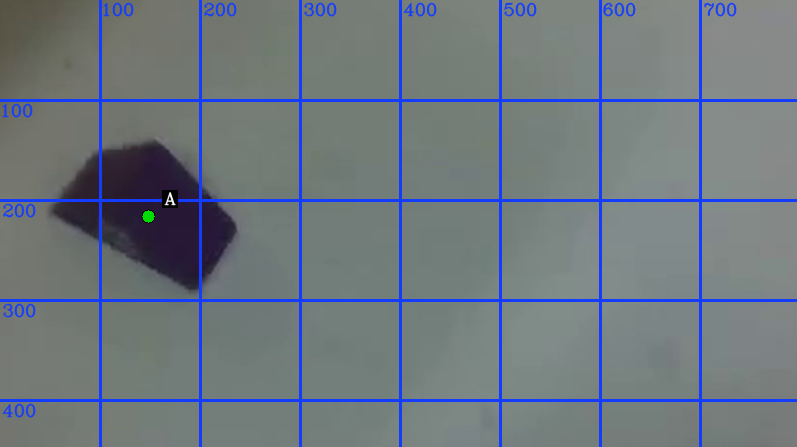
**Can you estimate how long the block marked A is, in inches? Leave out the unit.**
2.2

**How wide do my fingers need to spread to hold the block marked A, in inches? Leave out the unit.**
1.4

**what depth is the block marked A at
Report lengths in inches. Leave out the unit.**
14.8

